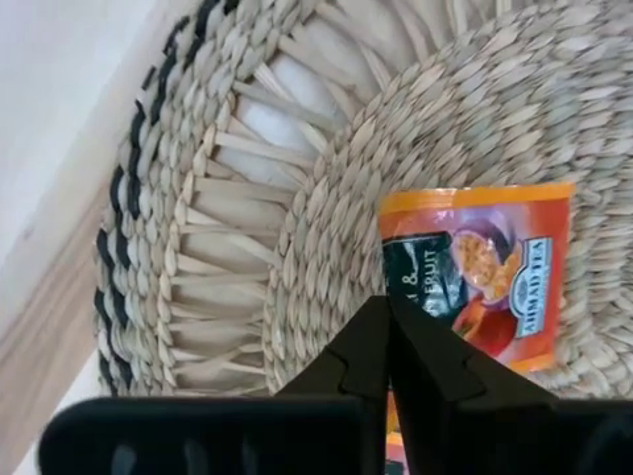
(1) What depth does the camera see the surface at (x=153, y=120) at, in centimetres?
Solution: ~14.5 centimetres.
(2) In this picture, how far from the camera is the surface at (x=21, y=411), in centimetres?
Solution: ~17.3 centimetres.
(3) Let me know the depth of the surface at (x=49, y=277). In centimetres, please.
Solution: ~16.2 centimetres.
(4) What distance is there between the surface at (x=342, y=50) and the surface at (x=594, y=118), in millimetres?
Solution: ~84 millimetres.
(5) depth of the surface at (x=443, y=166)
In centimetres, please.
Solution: ~13.9 centimetres.
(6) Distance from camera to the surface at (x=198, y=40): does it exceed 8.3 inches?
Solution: No.
